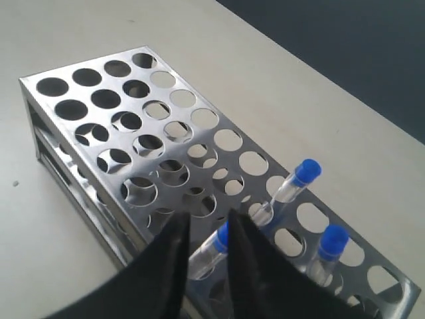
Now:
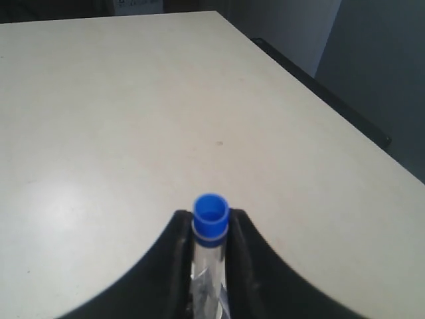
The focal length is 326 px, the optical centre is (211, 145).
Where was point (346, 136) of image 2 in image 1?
[229, 19]
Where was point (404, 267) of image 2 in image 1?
[267, 86]
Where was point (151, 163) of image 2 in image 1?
[76, 33]
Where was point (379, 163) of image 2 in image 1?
[252, 34]
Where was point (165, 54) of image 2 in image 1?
out of view
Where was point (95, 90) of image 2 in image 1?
out of view
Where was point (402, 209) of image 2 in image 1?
[266, 58]
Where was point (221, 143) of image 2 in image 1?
[133, 21]
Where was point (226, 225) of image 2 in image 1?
on the gripper
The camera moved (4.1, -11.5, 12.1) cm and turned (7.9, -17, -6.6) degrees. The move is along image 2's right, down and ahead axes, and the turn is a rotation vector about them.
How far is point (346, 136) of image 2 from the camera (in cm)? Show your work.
In image 1: (229, 19)
Lens distortion: small
Corrected for the turn = (229, 19) rotated by (-7.9, 17, 6.6) degrees = (340, 70)
Shift in y = 70 - 136 = -66 px
Pixels from centre = 70 - 145 = -75 px
Depth = (focal length * move down - pixels from centre * move ahead) / shift = (326 * (-11.5) - (-75) * 12.1) / (-66) = (-3749 - (-907.5)) / (-66) = -2841.5 / (-66) = 43.1 cm
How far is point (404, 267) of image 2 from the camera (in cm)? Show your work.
In image 1: (267, 86)
Lens distortion: small
Corrected for the turn = (267, 86) rotated by (-7.9, 17, 6.6) degrees = (378, 141)
Shift in y = 141 - 267 = -126 px
Pixels from centre = 141 - 145 = -4 px
Depth = (focal length * move down - pixels from centre * move ahead) / shift = (326 * (-11.5) - (-4) * 12.1) / (-126) = (-3749 - (-48.4)) / (-126) = -3700.6 / (-126) = 29.4 cm
